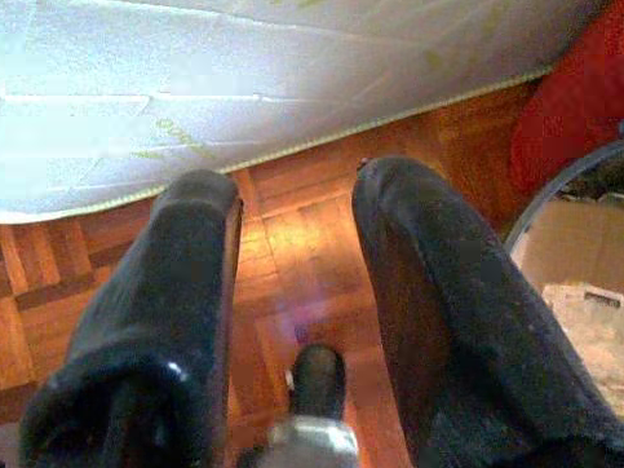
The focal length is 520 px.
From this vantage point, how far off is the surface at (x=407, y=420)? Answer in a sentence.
From where the picture was taken, the surface at (x=407, y=420) is about 8 centimeters away.
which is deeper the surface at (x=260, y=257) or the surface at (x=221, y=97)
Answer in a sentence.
For the surface at (x=260, y=257) versus the surface at (x=221, y=97), the deeper object is the surface at (x=260, y=257).
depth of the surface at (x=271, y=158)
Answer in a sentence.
The depth of the surface at (x=271, y=158) is 64 centimeters.
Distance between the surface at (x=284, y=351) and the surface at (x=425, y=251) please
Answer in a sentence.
Going straight from the surface at (x=284, y=351) to the surface at (x=425, y=251) covers 65 centimeters.
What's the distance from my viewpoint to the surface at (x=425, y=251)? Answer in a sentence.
The estimated depth of the surface at (x=425, y=251) from the camera is 7 centimeters.
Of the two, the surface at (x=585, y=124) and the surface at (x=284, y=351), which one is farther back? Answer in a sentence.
Of the surface at (x=585, y=124) and the surface at (x=284, y=351), the more distant from the viewpoint is the surface at (x=284, y=351).
